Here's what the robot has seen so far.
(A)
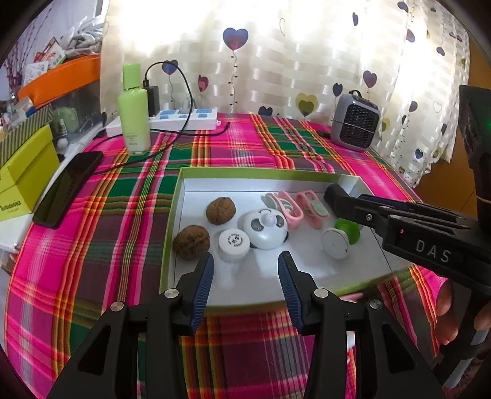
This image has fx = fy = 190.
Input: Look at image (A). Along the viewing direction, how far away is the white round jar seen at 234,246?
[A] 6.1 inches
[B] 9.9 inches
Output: [A]
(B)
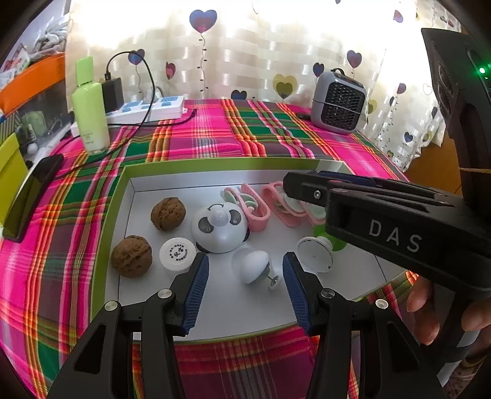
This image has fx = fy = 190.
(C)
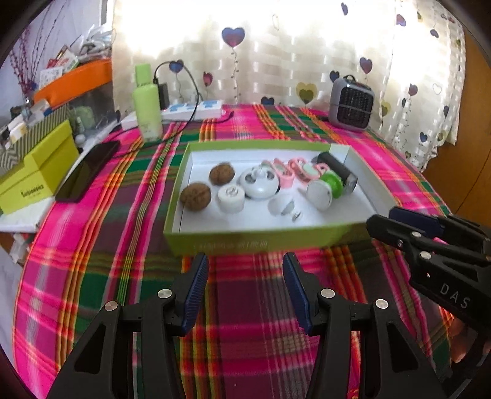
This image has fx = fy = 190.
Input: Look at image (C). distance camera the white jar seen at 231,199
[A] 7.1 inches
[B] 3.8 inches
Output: [A]
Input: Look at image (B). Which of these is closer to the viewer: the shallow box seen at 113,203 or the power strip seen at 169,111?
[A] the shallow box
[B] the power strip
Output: [A]
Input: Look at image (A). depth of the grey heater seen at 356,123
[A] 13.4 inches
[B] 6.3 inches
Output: [A]
